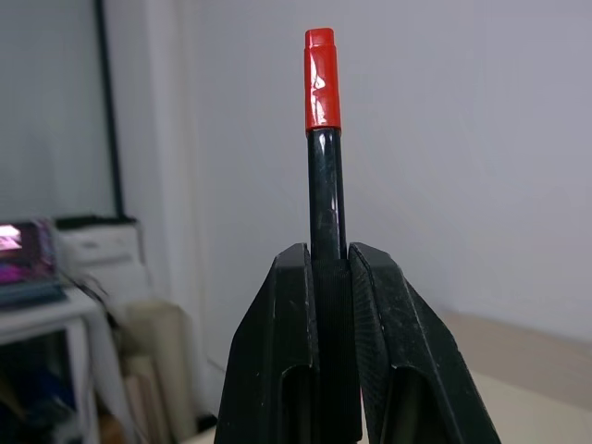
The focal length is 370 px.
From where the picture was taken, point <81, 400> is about 0.92 m away.
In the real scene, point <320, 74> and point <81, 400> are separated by 1.10 m, point to point.
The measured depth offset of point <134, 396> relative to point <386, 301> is 1.00 m.
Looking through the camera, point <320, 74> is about 0.11 m away.
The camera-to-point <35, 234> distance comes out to 1.01 m.
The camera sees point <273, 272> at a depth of 0.08 m.
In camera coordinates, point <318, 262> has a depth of 0.09 m.
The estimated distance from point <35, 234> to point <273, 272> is 1.17 m.
